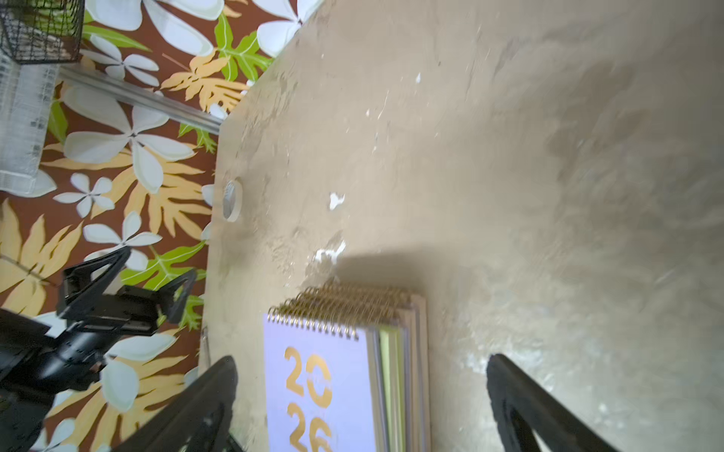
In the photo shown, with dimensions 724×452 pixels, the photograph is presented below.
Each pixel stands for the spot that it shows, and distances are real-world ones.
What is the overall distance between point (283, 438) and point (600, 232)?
29.6 cm

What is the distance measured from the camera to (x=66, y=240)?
57.4 cm

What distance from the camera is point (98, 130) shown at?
635mm

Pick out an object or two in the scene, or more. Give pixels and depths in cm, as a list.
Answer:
- calendars [325,382]: 19.9 cm

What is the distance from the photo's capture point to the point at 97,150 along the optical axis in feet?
2.06

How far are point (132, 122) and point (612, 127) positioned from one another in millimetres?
956

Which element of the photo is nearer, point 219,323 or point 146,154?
point 219,323

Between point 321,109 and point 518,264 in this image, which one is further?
point 321,109

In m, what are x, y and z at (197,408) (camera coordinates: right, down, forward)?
(-0.047, 0.049, 0.073)

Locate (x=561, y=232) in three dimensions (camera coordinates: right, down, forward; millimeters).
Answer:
(132, 4, 166)

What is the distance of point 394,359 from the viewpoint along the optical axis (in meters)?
0.18

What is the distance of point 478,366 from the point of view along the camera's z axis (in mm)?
194

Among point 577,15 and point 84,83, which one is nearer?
point 577,15

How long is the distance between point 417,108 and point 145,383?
859 millimetres

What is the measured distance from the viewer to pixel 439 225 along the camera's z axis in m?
0.23

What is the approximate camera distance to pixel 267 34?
52.7 cm

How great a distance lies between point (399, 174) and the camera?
26.7 centimetres

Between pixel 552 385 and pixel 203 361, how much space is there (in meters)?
0.75
